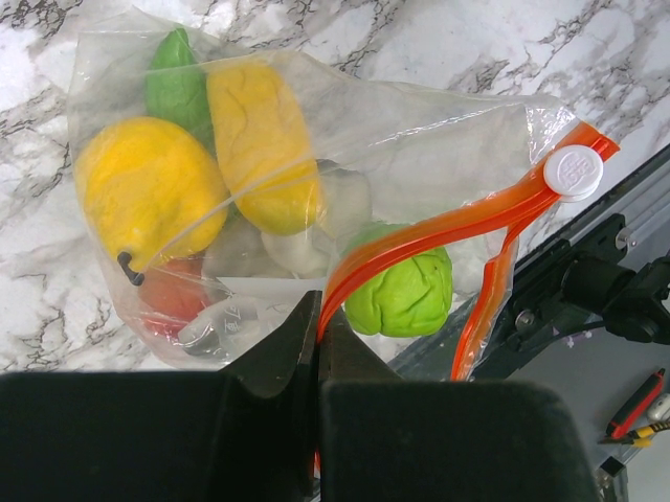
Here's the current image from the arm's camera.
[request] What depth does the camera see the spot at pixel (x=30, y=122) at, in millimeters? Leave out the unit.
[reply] 235
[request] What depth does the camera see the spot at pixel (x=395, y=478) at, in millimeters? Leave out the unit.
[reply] 28
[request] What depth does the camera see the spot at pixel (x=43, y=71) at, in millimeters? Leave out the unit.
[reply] 230
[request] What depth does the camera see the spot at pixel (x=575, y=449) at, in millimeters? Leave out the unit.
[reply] 30
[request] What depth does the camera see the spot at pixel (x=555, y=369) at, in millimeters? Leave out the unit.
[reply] 567
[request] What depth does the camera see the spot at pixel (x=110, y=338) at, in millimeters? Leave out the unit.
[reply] 293
